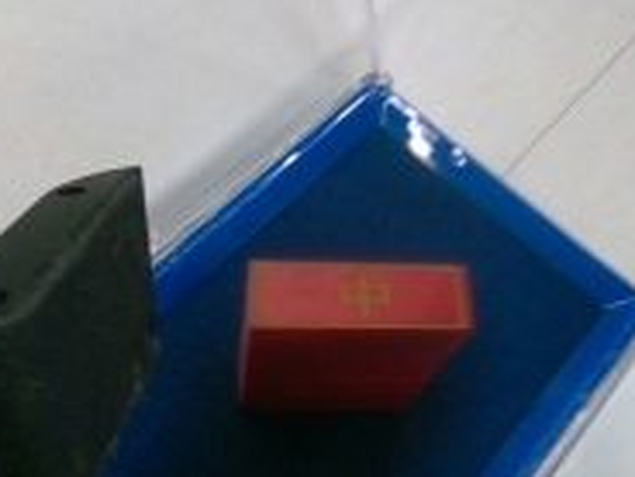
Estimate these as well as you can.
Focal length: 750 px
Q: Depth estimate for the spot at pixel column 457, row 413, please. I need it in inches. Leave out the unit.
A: 5.7
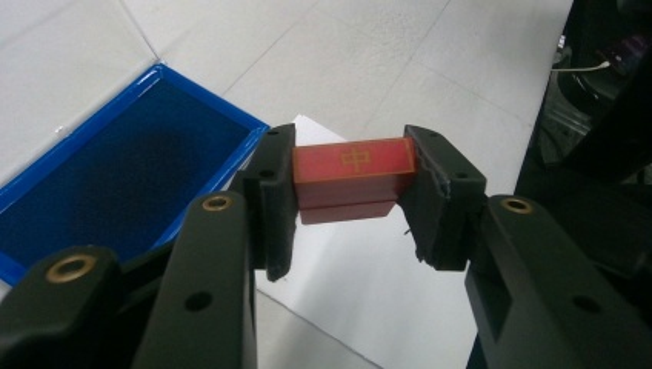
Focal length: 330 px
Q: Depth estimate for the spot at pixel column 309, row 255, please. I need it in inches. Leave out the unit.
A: 7.2
